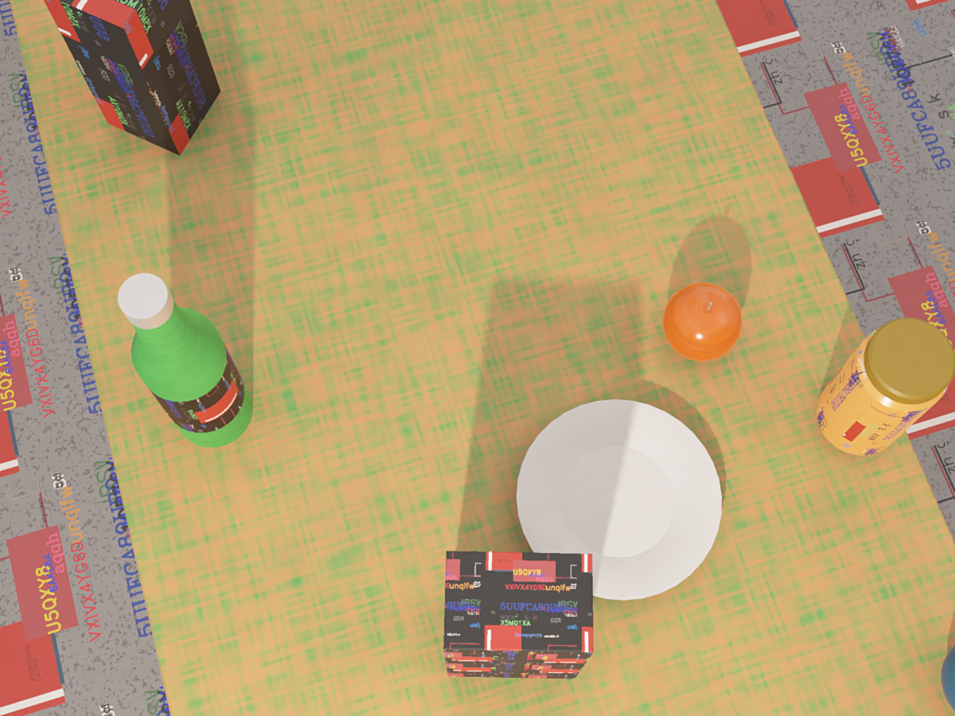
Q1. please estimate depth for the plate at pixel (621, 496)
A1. Maybe 38.5 inches.

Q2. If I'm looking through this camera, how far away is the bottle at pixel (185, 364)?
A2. Somewhere near 33.4 inches.

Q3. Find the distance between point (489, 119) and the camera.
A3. It's roughly 43.0 inches from the lens.

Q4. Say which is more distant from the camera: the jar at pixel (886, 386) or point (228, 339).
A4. That would be point (228, 339).

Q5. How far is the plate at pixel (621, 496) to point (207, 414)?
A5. Roughly 12.3 inches in a straight line.

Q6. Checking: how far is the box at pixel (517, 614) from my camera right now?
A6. It's 31.3 inches away.

